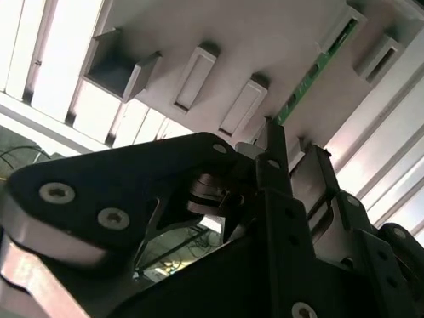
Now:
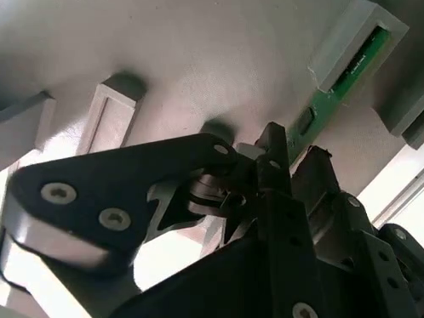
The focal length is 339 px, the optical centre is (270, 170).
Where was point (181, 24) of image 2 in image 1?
[246, 14]
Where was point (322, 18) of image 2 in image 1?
[324, 13]
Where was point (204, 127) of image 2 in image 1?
[253, 76]
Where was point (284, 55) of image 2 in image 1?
[302, 34]
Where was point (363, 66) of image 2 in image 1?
[345, 39]
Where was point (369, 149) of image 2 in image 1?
[349, 92]
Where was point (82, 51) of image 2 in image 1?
[187, 28]
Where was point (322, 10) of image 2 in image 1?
[324, 9]
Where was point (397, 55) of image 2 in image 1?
[364, 35]
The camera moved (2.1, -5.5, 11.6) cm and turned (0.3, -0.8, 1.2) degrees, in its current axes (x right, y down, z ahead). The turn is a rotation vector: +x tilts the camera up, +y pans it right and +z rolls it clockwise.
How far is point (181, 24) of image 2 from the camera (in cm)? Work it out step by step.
Match in image 1: (246, 14)
Lens distortion: small
Corrected for the turn = (246, 14) rotated by (-0.3, 0.8, -1.2) degrees = (248, 17)
Disparity in x = 248 - 181 = 67 px
Pixels from centre = 248 - 270 = -22 px
Depth = (focal length * move right - pixels from centre * move ahead) / disparity = (339 * 2.1 - (-22) * 11.6) / 67 = (711.9 - (-255.2)) / 67 = 967.1 / 67 = 14.4 cm
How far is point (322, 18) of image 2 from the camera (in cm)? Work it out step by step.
Match in image 1: (324, 13)
Lens distortion: small
Corrected for the turn = (324, 13) rotated by (-0.3, 0.8, -1.2) degrees = (325, 14)
Disparity in y = 14 - 18 = -4 px, too small to triangulate
Estimated depth: about 13.8 cm
